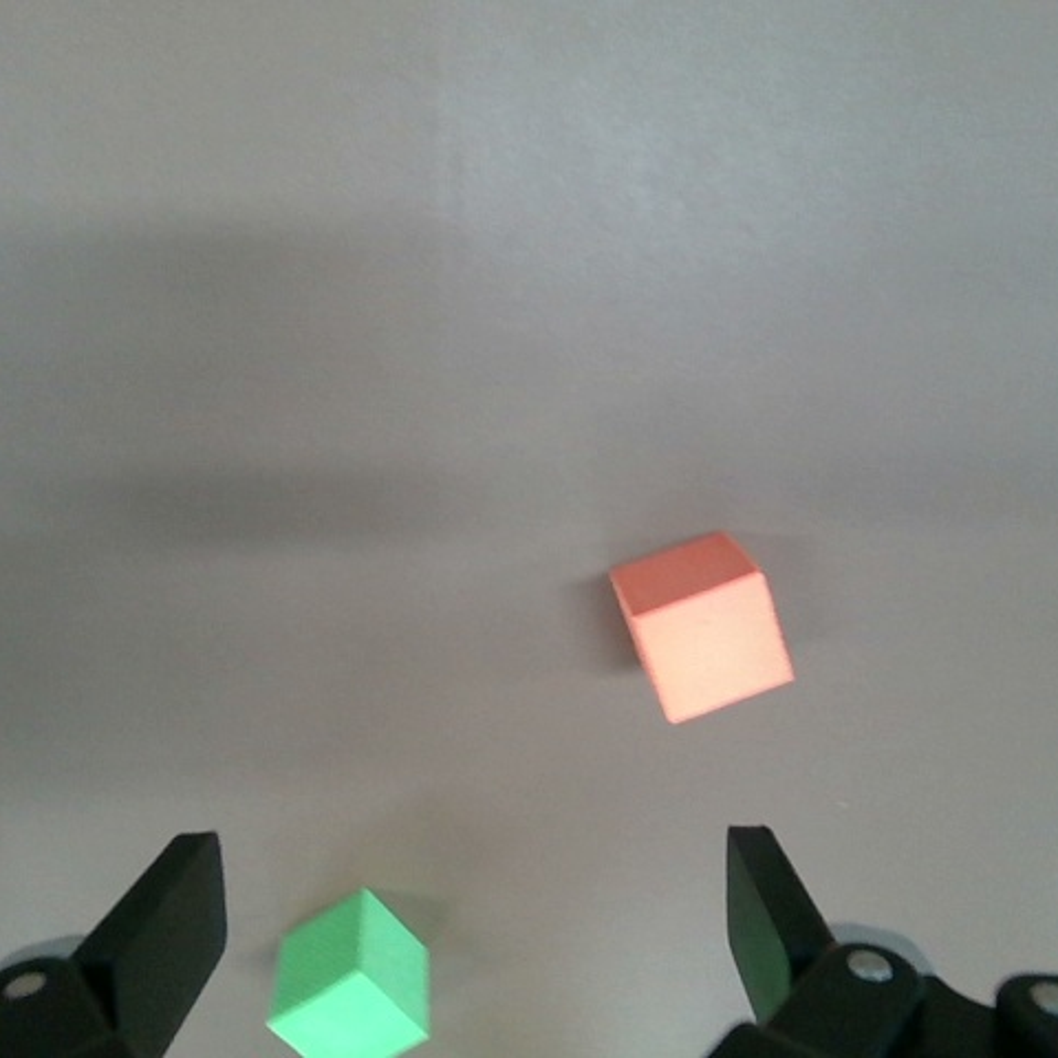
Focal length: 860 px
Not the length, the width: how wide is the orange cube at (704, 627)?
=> roughly 6.6 centimeters
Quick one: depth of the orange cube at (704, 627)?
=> roughly 38.9 centimeters
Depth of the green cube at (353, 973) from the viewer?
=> roughly 43.7 centimeters
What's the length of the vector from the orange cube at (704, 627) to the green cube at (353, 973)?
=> roughly 25.6 centimeters
